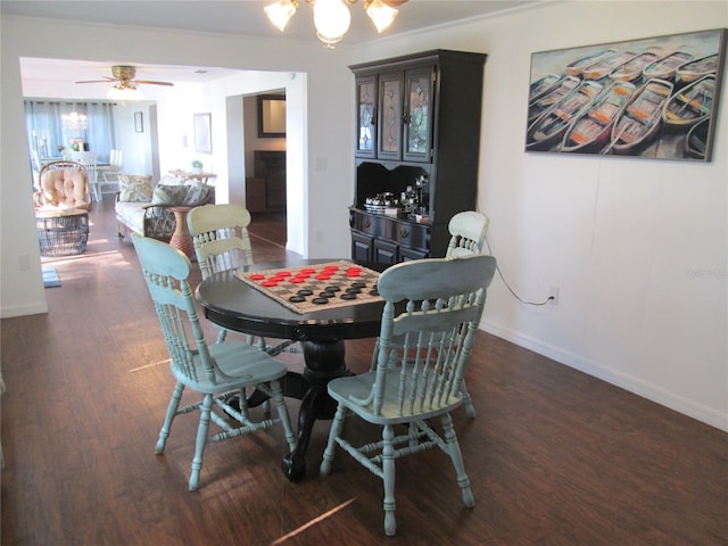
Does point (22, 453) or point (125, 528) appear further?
point (22, 453)

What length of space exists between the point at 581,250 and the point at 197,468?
8.23ft

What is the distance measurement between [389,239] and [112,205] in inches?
335

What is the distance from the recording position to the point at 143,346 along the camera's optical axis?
383 cm

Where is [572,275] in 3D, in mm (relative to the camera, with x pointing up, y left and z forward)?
(-18, -1297, 3621)

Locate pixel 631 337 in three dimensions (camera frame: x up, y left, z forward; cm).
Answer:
(-36, -151, 329)

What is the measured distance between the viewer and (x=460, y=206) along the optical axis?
4219mm

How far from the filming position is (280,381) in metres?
2.81

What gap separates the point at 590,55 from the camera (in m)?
3.30

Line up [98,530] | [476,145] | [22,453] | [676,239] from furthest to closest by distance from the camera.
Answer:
[476,145]
[676,239]
[22,453]
[98,530]

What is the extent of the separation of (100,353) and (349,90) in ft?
11.0

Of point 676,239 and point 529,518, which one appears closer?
point 529,518

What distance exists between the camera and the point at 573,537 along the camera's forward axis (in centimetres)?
207

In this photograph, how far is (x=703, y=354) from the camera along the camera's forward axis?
295 cm

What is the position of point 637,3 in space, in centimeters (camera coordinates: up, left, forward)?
(142, -144, 307)

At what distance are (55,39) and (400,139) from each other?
2.66m

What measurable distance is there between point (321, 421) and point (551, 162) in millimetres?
2159

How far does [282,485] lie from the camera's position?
236 cm

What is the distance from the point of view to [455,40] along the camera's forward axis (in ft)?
14.3

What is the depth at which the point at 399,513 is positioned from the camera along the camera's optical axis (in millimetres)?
2193

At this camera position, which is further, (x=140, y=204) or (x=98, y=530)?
(x=140, y=204)

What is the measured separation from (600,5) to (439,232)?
168cm

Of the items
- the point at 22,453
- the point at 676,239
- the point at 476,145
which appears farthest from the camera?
the point at 476,145
